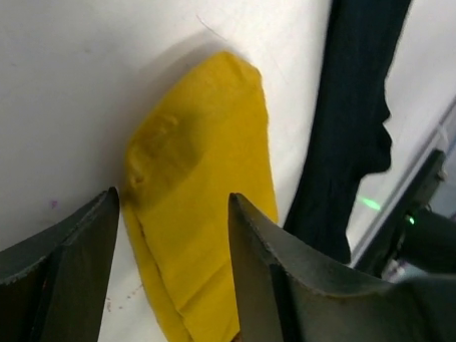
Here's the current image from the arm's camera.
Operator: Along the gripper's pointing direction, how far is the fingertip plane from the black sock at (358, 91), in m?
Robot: 0.11
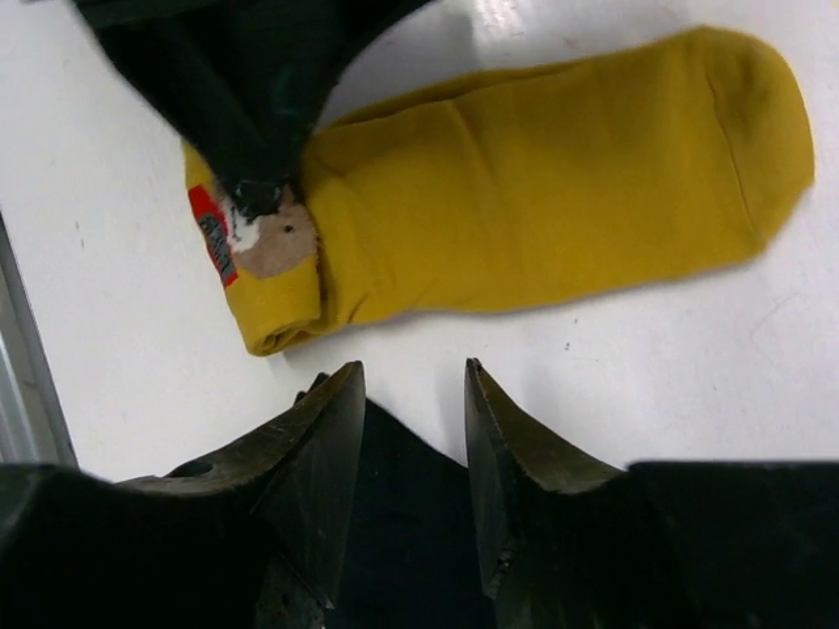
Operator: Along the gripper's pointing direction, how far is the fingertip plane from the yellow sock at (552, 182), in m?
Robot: 0.07
